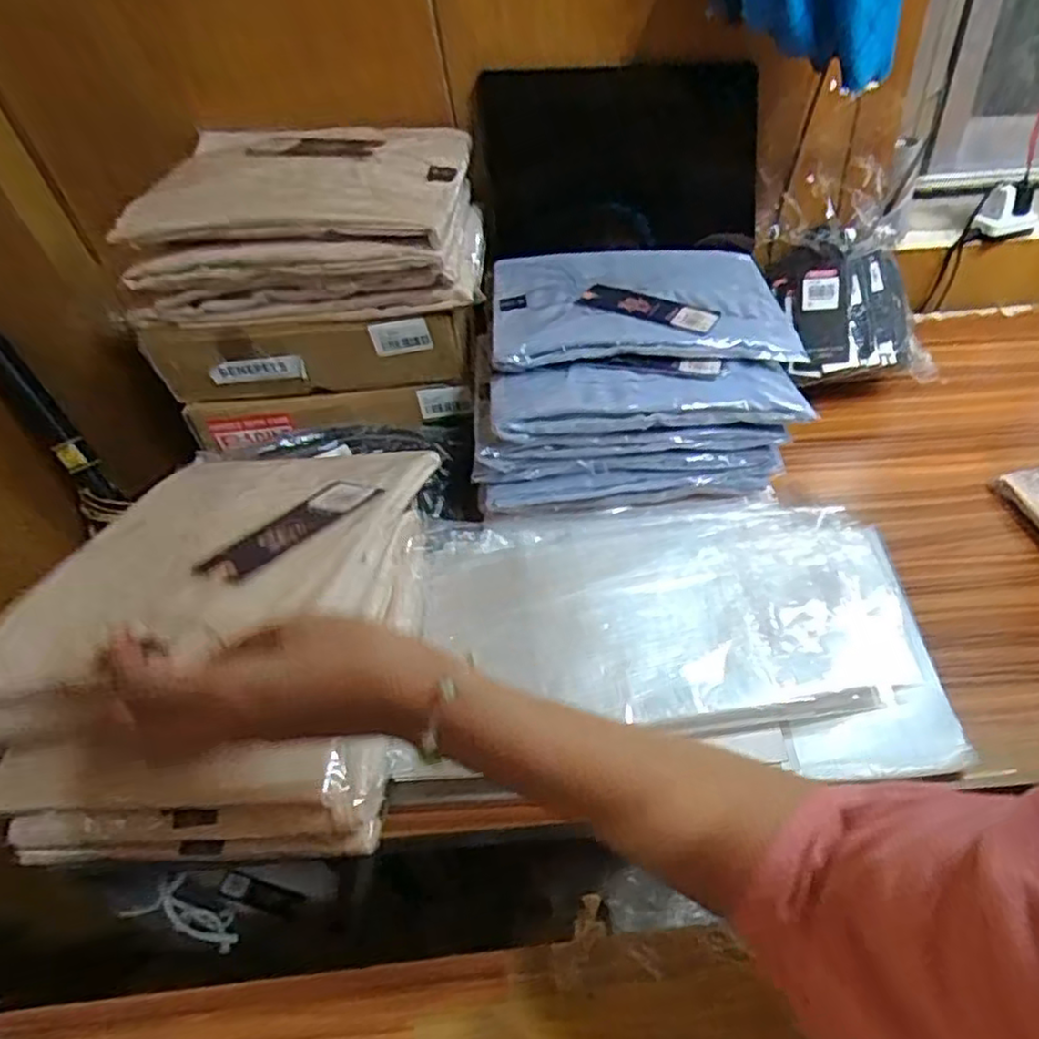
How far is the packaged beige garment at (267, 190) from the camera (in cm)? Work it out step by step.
Endpoints: (120, 212), (459, 204)
Physical size ≈ 29.4 cm
Size in the image = sqrt((459 - 120)^2 + (212 - 204)^2) = 339 px
Focal length ≈ 680 px
Depth = focal length * physical size / size in the image = 680 * 29.4 / 339 = 59.0 cm
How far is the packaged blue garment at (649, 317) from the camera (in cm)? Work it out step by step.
Endpoints: (490, 325), (793, 323)
Physical size ≈ 27.5 cm
Size in the image = sqrt((793 - 490)^2 + (325 - 323)^2) = 303 px
Depth = focal length * physical size / size in the image = 680 * 27.5 / 303 = 61.7 cm
